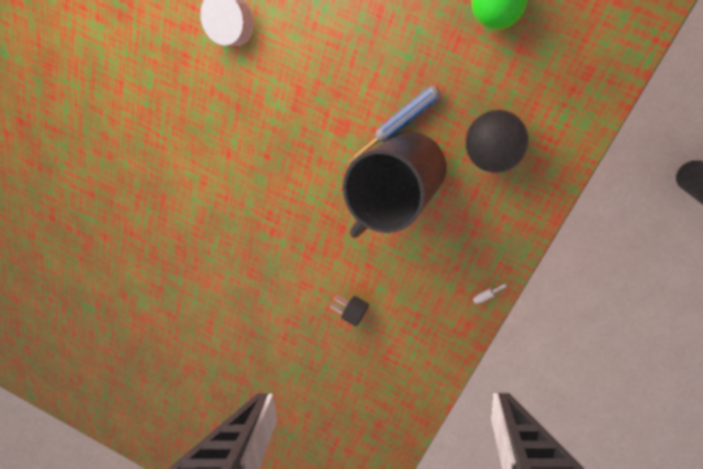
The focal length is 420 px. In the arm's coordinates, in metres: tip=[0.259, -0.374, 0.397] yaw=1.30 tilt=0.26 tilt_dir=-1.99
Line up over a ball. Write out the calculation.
Ball: at (496, 141)
Where the gripper would land: (478, 185)
Error right in the image ≈ 0.018 m
Error up in the image ≈ 0.054 m
Image right, in the arm's axes = (cos(yaw), sin(yaw)) = (cos(1.30), sin(1.30)) = (0.267, 0.964)
Image up, in the arm's axes = (-sin(yaw), cos(yaw)) = (-0.964, 0.267)
Move = error right × image right + error up × image up = 0.018 × (0.267, 0.964) + 0.054 × (-0.964, 0.267) = (-0.047, 0.032) m
New position = tip + move = (0.259, -0.374) + (-0.047, 0.032) = (0.212, -0.342) m
Distance to move = √((-0.047)² + 0.032²) = 0.057 m
Lined up before the move (within 0.02 m)? 0.057 ≥ 0.02, so no
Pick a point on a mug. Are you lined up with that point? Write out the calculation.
Mug: at (393, 184)
Where the gripper would land: (478, 185)
Error right in the image ≈ -0.089 m
Error up in the image ≈ -0.003 m
Image right, in the arm's axes = (cos(yaw), sin(yaw)) = (cos(1.30), sin(1.30)) = (0.267, 0.964)
Image up, in the arm's axes = (-sin(yaw), cos(yaw)) = (-0.964, 0.267)
Move = error right × image right + error up × image up = -0.089 × (0.267, 0.964) + (-0.003) × (-0.964, 0.267) = (-0.021, -0.087) m
New position = tip + move = (0.259, -0.374) + (-0.021, -0.087) = (0.238, -0.461) m
Distance to move = √((-0.021)² + (-0.087)²) = 0.089 m
Lined up (within 0.02 m)? 0.089 ≥ 0.02, so no
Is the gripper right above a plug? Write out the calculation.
Plug: at (488, 293)
Where the gripper would land: (478, 185)
Error right in the image ≈ 0.018 m
Error up in the image ≈ -0.118 m
Image right, in the arm's axes = (cos(yaw), sin(yaw)) = (cos(1.30), sin(1.30)) = (0.267, 0.964)
Image up, in the arm's axes = (-sin(yaw), cos(yaw)) = (-0.964, 0.267)
Move = error right × image right + error up × image up = 0.018 × (0.267, 0.964) + (-0.118) × (-0.964, 0.267) = (0.119, -0.014) m
New position = tip + move = (0.259, -0.374) + (0.119, -0.014) = (0.378, -0.388) m
Distance to move = √(0.119² + (-0.014)²) = 0.120 m
Lined up (within 0.02 m)? 0.120 ≥ 0.02, so no
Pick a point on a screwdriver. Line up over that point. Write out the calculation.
Screwdriver: at (404, 117)
Where the gripper would land: (478, 185)
Error right in the image ≈ -0.074 m
Error up in the image ≈ 0.068 m
Image right, in the arm's axes = (cos(yaw), sin(yaw)) = (cos(1.30), sin(1.30)) = (0.267, 0.964)
Image up, in the arm's axes = (-sin(yaw), cos(yaw)) = (-0.964, 0.267)
Move = error right × image right + error up × image up = -0.074 × (0.267, 0.964) + 0.068 × (-0.964, 0.267) = (-0.085, -0.053) m
New position = tip + move = (0.259, -0.374) + (-0.085, -0.053) = (0.174, -0.427) m
Distance to move = √((-0.085)² + (-0.053)²) = 0.100 m
Lined up before the move (within 0.02 m)? 0.100 ≥ 0.02, so no
